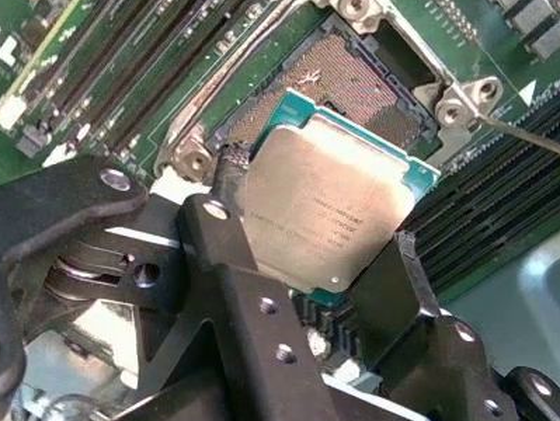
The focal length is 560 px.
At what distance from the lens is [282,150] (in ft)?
0.450

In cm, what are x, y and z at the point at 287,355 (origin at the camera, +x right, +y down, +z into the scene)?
(0.1, 2.1, 7.7)

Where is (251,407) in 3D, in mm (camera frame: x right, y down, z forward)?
(-3, 24, 67)

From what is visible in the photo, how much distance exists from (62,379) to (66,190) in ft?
0.693

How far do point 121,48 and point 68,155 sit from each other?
0.037 m

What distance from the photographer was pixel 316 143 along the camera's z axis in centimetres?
13.7

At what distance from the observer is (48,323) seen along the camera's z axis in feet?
0.315

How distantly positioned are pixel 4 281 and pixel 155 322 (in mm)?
41

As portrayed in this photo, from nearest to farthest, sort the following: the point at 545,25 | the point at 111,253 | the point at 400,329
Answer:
the point at 111,253, the point at 400,329, the point at 545,25

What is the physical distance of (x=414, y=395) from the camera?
0.107 m

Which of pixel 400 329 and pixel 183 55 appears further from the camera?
pixel 183 55

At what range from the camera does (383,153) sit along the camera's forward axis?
14.2cm

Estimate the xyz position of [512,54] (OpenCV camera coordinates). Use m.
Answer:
(0.072, -0.048, 0.176)

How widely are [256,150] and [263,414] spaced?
0.086 metres

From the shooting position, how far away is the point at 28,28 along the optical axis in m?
0.172

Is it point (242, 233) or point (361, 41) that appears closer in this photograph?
point (242, 233)

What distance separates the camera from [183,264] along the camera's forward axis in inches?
4.21

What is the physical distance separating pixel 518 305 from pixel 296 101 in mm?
121

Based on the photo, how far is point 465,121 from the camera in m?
0.181

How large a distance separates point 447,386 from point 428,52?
107 millimetres

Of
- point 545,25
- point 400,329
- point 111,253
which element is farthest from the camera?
point 545,25

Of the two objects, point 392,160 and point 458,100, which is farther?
point 458,100

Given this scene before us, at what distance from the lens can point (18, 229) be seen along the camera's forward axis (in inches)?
3.12
